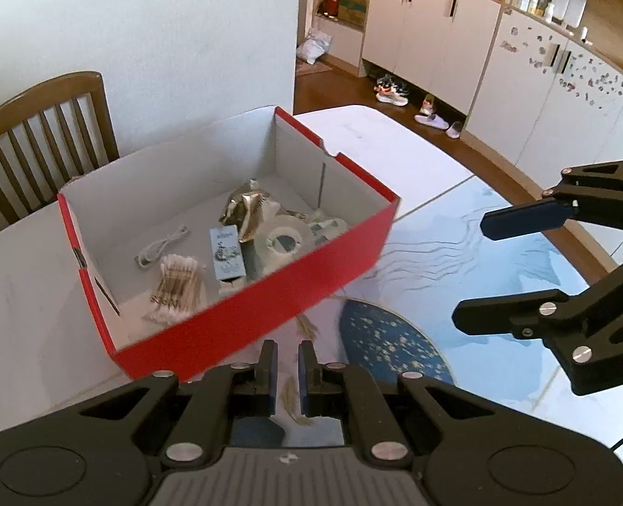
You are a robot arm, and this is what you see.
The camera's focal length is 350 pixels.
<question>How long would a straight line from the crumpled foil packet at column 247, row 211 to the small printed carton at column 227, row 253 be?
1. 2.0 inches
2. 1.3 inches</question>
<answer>1</answer>
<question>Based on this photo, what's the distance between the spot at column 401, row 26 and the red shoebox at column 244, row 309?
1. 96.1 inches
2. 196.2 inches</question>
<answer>1</answer>
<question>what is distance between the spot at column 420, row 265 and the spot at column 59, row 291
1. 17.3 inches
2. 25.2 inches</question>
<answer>1</answer>
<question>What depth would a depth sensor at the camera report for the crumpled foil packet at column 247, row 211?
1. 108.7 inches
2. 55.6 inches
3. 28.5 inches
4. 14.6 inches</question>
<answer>4</answer>
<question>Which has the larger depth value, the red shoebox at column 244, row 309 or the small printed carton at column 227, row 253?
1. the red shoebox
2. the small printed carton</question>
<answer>2</answer>
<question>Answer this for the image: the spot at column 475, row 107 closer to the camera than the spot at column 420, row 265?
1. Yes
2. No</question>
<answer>2</answer>
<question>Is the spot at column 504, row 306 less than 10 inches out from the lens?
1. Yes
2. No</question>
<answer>1</answer>
